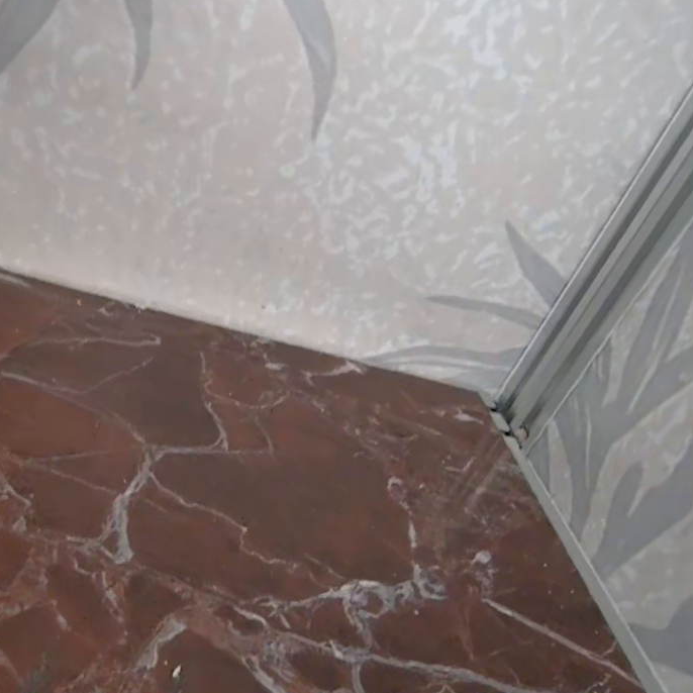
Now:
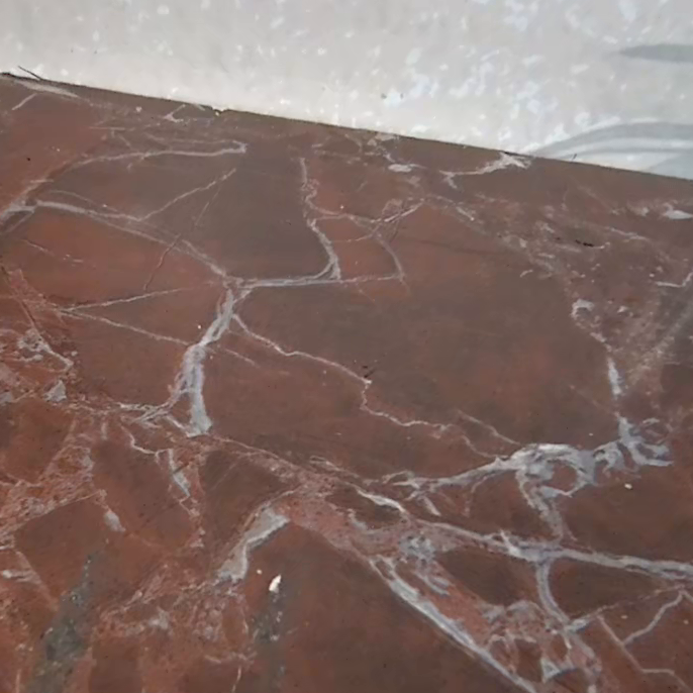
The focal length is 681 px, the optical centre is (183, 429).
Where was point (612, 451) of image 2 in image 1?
[407, 587]
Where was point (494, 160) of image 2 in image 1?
[340, 365]
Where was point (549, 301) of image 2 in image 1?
[372, 476]
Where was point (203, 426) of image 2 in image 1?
[127, 556]
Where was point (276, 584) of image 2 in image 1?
[177, 672]
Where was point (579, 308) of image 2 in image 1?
[392, 483]
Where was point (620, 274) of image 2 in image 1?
[422, 459]
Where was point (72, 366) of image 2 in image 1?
[30, 505]
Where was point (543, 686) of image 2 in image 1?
out of view
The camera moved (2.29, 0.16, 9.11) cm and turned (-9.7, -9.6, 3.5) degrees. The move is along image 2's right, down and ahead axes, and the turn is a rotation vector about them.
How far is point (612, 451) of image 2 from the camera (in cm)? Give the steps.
Match in image 1: (407, 587)
Lens distortion: small, but non-square pixels can throw off triangulation
Depth ≈ 24.7 cm
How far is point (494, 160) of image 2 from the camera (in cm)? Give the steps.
Match in image 1: (340, 365)
Lens distortion: small, but non-square pixels can throw off triangulation
Depth ≈ 37.6 cm
